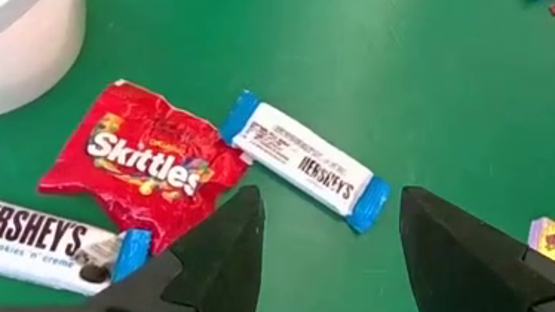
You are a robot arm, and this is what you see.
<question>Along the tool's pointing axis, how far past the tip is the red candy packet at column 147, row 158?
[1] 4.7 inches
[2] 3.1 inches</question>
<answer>1</answer>
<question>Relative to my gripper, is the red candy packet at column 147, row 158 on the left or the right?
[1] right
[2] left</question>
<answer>2</answer>
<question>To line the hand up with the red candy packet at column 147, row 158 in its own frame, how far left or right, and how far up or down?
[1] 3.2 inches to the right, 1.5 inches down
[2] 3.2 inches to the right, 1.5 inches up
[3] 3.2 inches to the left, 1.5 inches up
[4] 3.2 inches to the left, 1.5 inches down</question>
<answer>4</answer>
